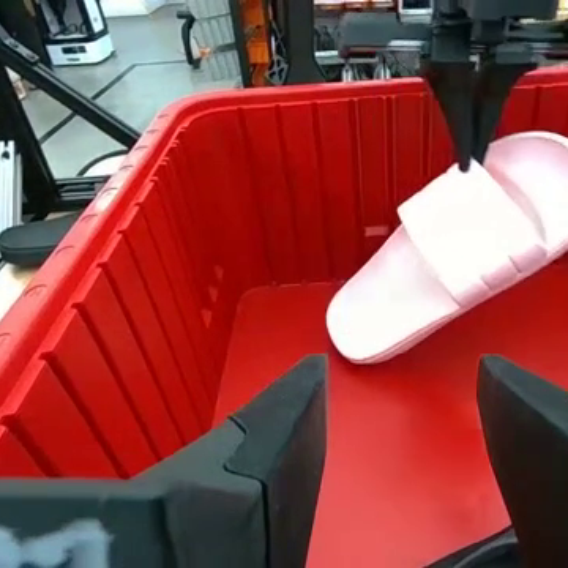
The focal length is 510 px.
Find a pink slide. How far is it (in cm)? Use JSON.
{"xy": [496, 218], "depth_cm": 33.5}
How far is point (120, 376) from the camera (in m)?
0.257
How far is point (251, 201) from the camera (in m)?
0.471
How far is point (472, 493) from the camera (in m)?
0.344
